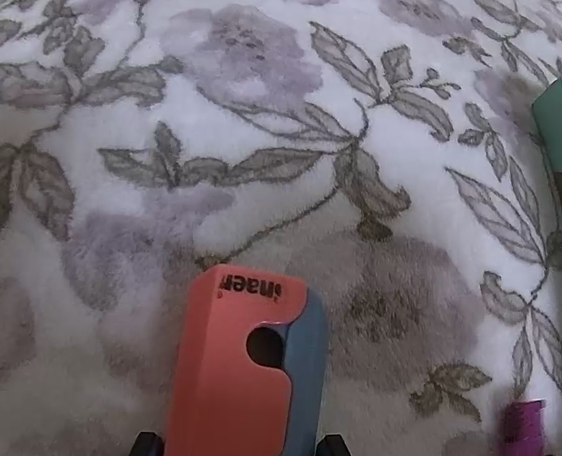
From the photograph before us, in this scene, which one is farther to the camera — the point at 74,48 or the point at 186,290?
the point at 74,48

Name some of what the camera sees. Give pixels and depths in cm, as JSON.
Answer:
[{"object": "toy knife", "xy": [235, 385], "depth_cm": 9.9}]

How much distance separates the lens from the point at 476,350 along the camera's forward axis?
14.2 centimetres

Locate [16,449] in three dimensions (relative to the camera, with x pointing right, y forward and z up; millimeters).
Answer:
(-80, 94, -63)

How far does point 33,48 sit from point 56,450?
0.170 m

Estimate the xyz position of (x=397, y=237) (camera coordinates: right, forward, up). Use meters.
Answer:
(0.043, 0.152, -0.002)

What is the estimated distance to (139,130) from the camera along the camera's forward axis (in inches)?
5.82

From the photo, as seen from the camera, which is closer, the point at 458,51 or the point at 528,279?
the point at 528,279

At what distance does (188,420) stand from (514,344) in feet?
0.427

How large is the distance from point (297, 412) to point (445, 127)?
14.6cm

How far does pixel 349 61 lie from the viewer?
0.611 ft

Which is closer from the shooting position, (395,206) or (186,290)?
(186,290)

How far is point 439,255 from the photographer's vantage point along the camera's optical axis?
15.4cm

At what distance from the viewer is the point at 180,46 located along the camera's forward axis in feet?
0.558

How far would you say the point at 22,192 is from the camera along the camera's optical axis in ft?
0.422

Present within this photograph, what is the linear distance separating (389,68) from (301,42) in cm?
4.3

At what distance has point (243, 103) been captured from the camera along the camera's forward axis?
162 mm

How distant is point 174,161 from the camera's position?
0.476ft
